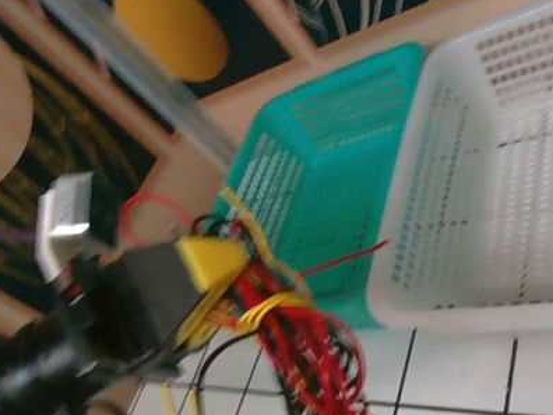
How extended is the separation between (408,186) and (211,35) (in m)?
0.445

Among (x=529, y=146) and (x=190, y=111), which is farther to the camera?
(x=190, y=111)

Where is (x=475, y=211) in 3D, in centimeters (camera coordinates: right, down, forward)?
(20.2, 0.4, 54.7)

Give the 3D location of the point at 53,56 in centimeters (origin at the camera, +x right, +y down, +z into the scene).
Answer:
(-31.2, -21.0, 82.2)

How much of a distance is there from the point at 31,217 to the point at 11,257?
0.200 ft

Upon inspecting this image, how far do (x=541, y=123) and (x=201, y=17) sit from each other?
478 millimetres

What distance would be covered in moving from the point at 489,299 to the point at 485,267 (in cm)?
3.7

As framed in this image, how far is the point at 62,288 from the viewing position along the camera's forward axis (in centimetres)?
30.5

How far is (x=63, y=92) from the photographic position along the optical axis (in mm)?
826

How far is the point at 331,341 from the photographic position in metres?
0.290

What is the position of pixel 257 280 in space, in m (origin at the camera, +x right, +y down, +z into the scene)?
(-0.011, 0.043, 0.324)

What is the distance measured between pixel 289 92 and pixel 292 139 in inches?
2.68

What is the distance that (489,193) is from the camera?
55.7 centimetres

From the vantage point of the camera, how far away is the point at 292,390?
0.937ft

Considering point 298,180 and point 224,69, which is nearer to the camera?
point 298,180

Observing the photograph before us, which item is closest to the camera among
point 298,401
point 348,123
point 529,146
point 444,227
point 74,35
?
point 298,401

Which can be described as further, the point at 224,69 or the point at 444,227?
the point at 224,69

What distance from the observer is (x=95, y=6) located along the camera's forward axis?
0.846 m

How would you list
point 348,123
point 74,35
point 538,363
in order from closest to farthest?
point 538,363 < point 348,123 < point 74,35

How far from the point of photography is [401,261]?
46.4cm

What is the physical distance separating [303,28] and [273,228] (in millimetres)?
269

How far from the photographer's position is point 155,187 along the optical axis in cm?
90.9

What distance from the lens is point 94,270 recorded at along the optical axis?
313 millimetres
